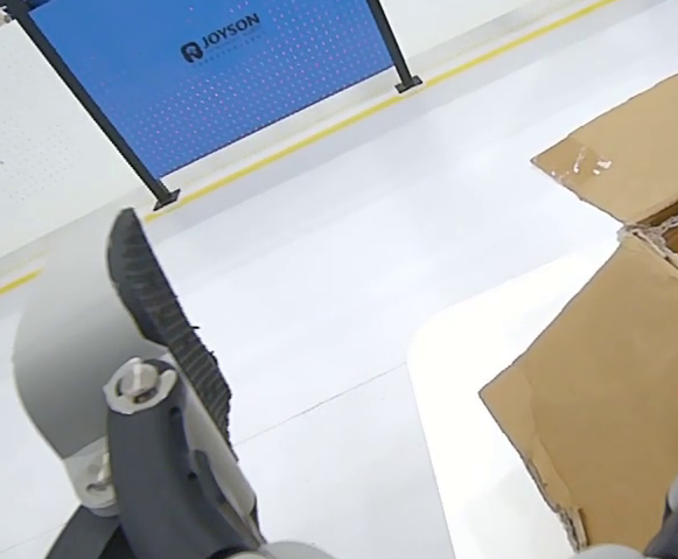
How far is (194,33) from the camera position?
8.727ft

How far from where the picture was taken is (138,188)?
3097mm

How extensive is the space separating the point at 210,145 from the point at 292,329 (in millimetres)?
1536

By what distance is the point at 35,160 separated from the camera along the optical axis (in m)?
2.988

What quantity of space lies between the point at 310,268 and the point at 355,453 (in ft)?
2.549

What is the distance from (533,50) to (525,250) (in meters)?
1.425

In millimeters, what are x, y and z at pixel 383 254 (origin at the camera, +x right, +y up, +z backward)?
(145, 80, -1837)

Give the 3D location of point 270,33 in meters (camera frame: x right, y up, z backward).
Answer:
(-0.334, 1.173, -2.665)

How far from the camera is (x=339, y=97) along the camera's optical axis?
291.8 cm

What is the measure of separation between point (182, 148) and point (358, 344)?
71.82 inches

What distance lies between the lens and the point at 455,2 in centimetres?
260.4

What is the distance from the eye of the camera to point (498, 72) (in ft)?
8.046

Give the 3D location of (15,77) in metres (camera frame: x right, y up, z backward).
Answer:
(-1.495, 0.938, -2.760)

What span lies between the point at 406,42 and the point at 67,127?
1.714m

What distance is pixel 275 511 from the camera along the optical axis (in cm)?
134.8

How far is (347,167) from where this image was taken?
7.945ft

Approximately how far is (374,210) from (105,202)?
1.720m

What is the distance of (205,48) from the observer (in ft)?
8.844
